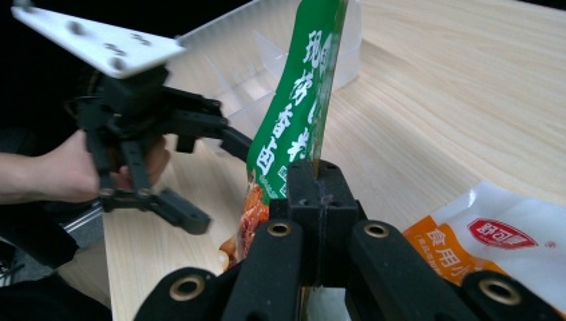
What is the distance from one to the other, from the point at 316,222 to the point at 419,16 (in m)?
0.46

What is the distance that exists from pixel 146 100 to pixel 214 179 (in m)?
0.13

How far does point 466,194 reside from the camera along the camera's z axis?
0.24 m

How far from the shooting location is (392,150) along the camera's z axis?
29.1 centimetres

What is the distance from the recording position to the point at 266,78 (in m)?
0.43

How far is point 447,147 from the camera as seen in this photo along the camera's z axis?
27.6cm

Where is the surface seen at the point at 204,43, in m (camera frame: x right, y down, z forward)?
(-0.106, -0.156, 0.386)

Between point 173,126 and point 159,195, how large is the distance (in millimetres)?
69

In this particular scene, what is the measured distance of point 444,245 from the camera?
20.6 centimetres

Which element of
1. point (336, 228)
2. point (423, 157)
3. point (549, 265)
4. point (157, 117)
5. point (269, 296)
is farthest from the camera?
point (423, 157)

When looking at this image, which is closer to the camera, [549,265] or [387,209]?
[549,265]

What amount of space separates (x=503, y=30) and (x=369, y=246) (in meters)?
0.43

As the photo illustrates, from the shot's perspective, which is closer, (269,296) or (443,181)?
(269,296)

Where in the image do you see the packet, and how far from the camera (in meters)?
[300,114], 0.143 meters

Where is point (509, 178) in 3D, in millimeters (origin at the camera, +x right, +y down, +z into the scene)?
(189, 15, 242)

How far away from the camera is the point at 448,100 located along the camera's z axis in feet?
1.02

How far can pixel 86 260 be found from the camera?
1.325ft

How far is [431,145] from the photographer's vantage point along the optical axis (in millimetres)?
283
